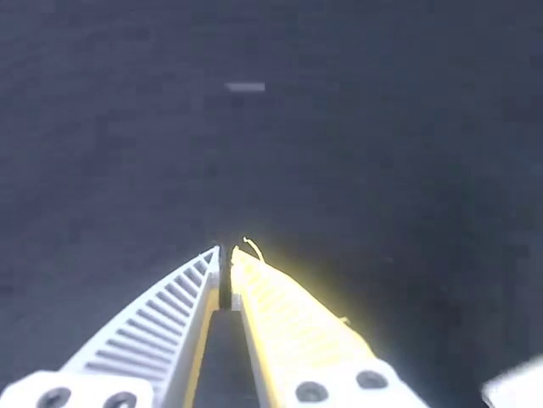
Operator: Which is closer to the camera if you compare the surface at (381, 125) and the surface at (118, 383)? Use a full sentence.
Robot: Between the surface at (381, 125) and the surface at (118, 383), the one closer to the camera is the surface at (118, 383).
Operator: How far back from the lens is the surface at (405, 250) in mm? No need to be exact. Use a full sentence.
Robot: In this image, the depth of the surface at (405, 250) is roughly 173mm.
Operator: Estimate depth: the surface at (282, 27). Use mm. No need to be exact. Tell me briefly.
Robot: The depth of the surface at (282, 27) is 199mm.
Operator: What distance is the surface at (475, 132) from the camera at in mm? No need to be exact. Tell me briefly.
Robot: The depth at the surface at (475, 132) is 189mm.
